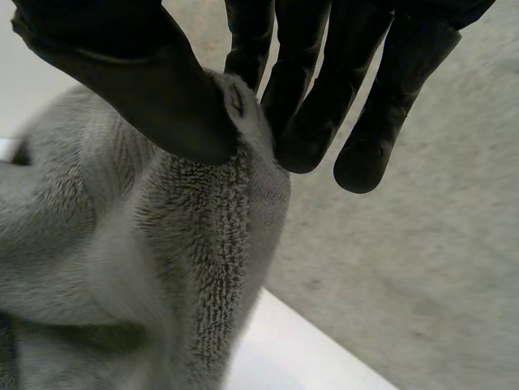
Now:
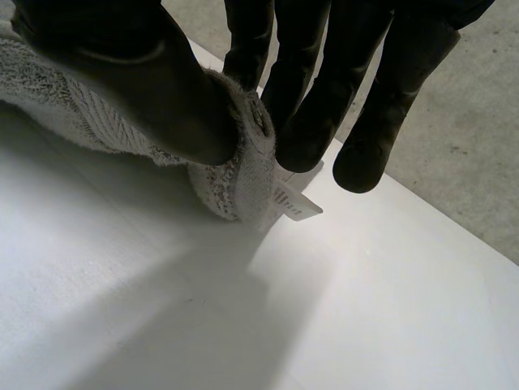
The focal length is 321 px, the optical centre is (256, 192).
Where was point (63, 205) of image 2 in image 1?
out of view
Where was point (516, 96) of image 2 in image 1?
[465, 289]
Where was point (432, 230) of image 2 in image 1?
out of view
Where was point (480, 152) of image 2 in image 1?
[443, 341]
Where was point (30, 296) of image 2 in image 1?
out of view
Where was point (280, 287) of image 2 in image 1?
out of view
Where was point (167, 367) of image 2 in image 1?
out of view
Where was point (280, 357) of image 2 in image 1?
out of view
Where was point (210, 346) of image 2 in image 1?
out of view
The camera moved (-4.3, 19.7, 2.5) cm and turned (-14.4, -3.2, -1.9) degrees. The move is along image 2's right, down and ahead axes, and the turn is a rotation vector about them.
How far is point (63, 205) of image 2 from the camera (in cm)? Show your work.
In image 1: out of view, so can't triangulate
Estimated depth ≈ 18.3 cm
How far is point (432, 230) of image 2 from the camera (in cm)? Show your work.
In image 1: out of view, so can't triangulate
Estimated depth ≈ 48.2 cm
